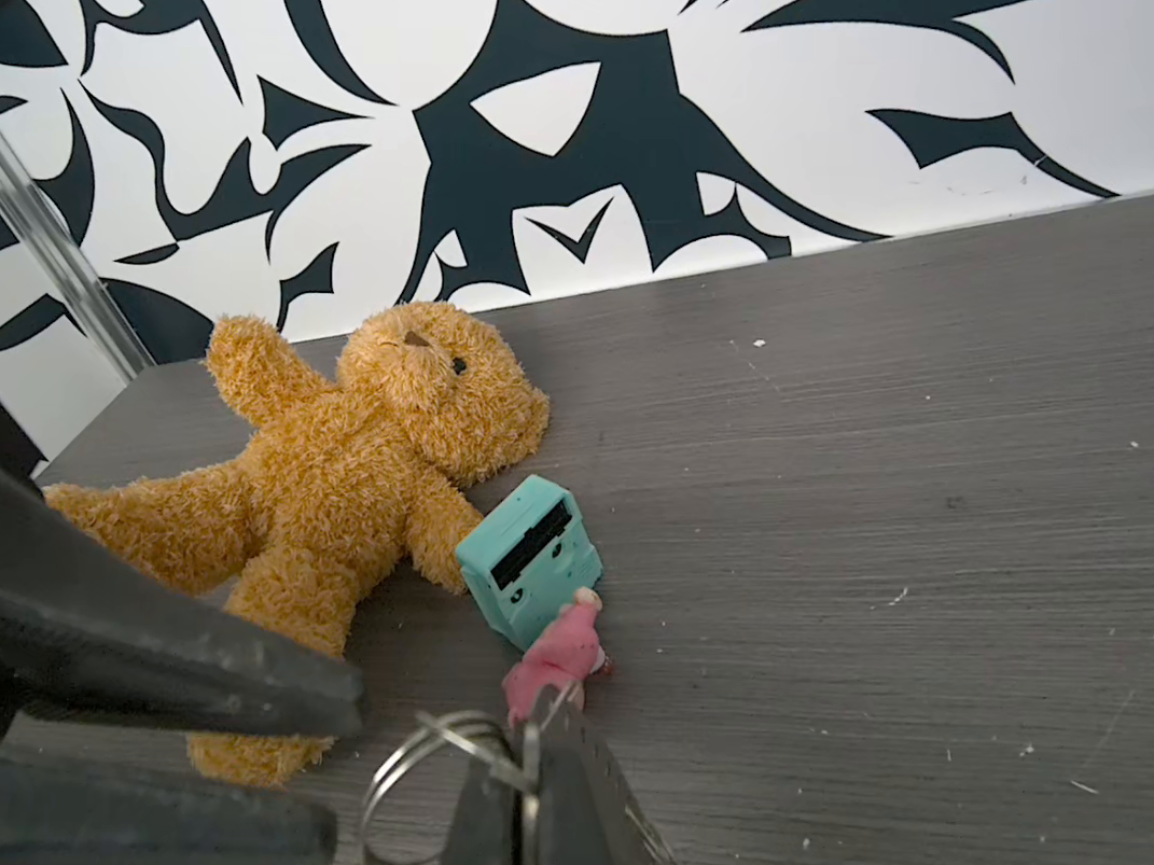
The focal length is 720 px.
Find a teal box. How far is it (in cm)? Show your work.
Location: (530, 560)
Opposite edges: (479, 606), (580, 514)
Apparent span = sqrt((580 - 479)^2 + (606 - 514)^2) = 137 px
Real span: about 6.6 cm
Distance from the camera = focal length * real span / apparent span = 720 * 6.6 / 137 = 34.7 cm
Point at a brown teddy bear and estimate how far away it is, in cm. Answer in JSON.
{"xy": [344, 484], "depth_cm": 41.9}
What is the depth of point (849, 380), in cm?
44.8
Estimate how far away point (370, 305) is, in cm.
78.2
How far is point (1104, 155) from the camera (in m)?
0.519
